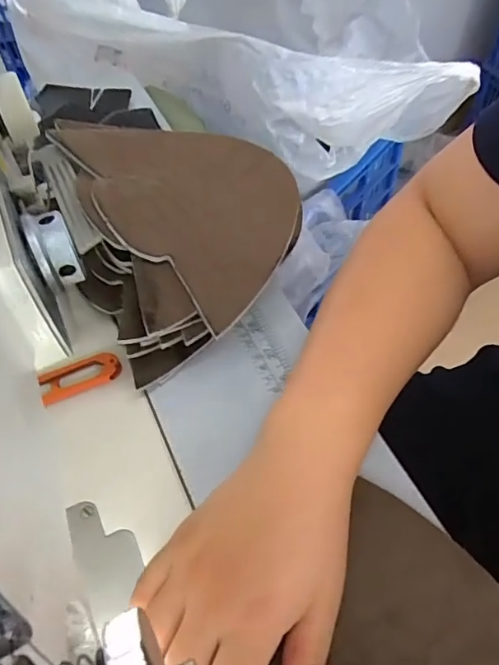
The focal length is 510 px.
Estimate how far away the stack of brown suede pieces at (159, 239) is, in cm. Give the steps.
Edge pixels: (145, 129), (145, 389)
True size ≈ 19.7 cm
Size in pixels = 389 − 129 = 260 px
Depth = focal length × true size / size in pixels = 510 × 19.7 / 260 = 38.6 cm
